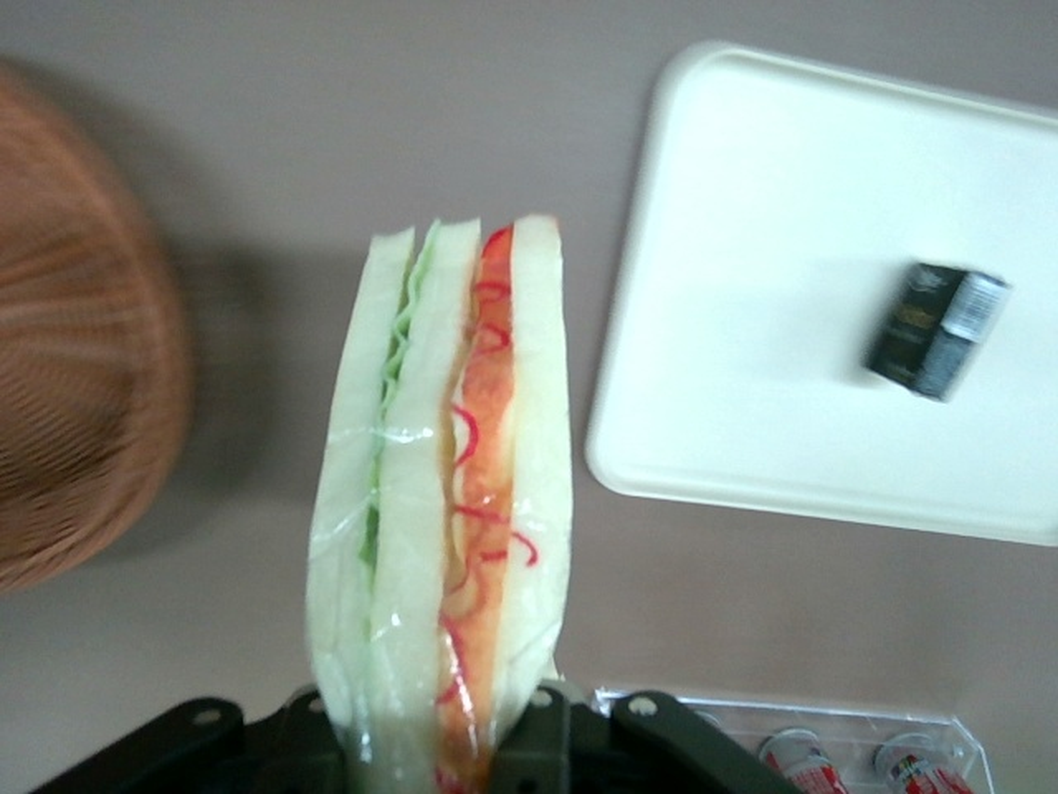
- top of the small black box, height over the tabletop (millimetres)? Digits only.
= 45
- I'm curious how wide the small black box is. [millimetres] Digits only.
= 52
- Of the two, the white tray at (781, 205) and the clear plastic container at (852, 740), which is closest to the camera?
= white tray
